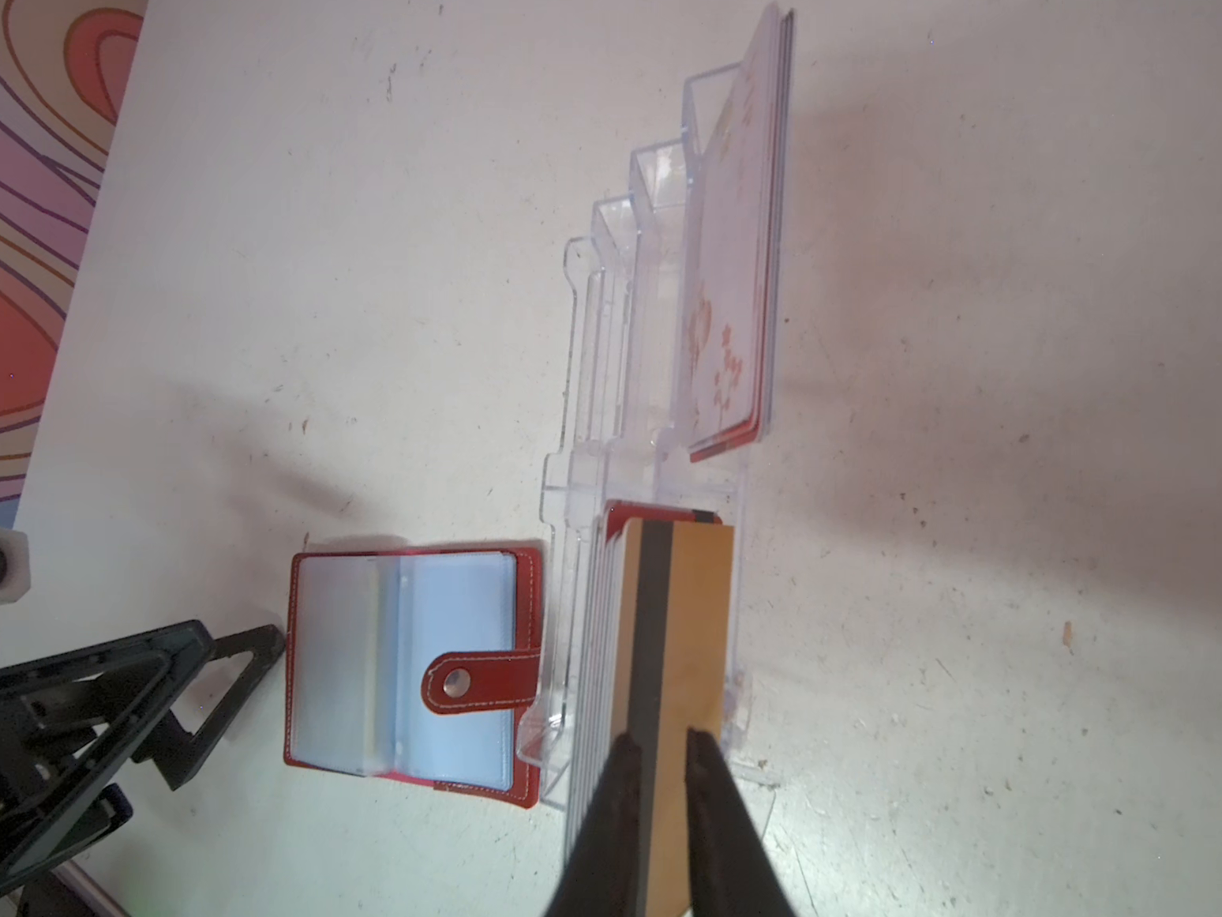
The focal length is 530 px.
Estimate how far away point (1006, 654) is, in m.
0.178
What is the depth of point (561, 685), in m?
0.234
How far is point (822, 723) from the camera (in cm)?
19.5
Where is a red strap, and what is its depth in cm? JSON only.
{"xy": [504, 674], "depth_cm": 21.3}
